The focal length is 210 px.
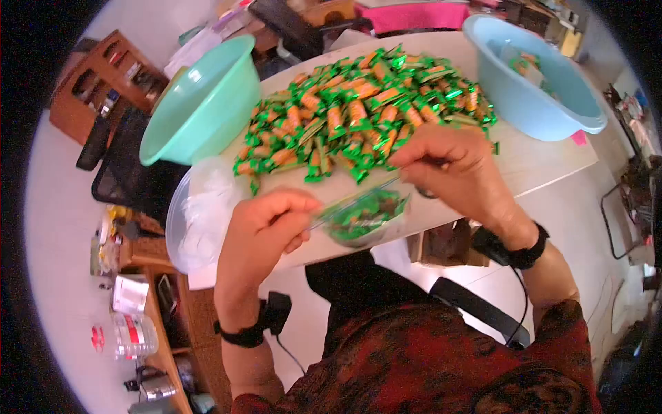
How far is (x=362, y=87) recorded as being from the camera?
313 mm

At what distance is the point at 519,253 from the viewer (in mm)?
181

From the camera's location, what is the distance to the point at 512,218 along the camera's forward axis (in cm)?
14.9

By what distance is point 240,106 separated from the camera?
17.99 inches

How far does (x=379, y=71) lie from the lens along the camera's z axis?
1.048ft

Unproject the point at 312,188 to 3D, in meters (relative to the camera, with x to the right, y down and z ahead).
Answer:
(-0.064, -0.056, 0.388)

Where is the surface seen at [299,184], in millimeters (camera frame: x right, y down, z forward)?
(-91, -67, 396)

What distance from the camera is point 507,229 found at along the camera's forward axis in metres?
0.152

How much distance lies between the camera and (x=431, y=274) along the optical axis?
0.988m

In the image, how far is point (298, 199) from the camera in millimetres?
195

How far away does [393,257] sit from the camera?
1039 mm

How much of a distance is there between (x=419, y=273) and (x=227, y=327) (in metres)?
0.977

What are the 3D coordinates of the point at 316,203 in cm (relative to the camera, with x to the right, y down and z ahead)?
(-3.0, -1.6, 20.6)
